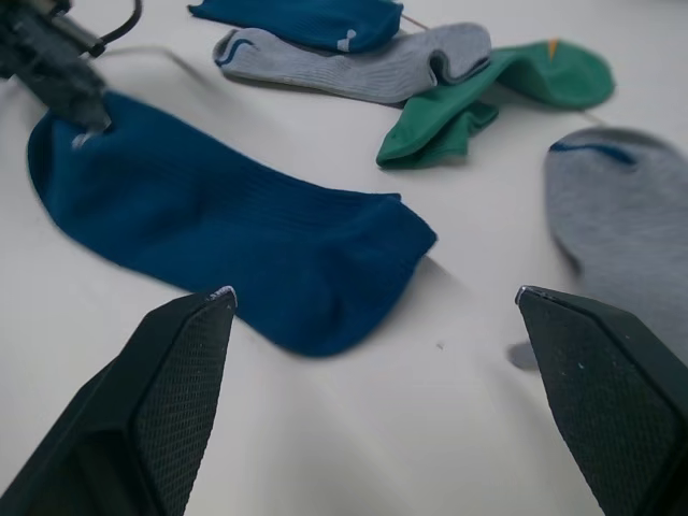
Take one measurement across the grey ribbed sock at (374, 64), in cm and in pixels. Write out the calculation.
Actual span ≈ 18.0 cm
Edges: (220, 67), (487, 62)
Span in the image = sqrt((487 - 220)^2 + (67 - 62)^2) = 267 px
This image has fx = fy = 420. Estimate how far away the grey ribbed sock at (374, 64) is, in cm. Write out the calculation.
Depth = focal length * actual span / span in the image = 420 * 18.0 / 267 = 28.3 cm
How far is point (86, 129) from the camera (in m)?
0.214
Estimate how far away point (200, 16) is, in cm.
35.9
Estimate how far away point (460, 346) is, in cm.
16.5
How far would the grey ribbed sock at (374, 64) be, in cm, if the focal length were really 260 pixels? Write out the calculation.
Depth = focal length * actual span / span in the image = 260 * 18.0 / 267 = 17.5 cm
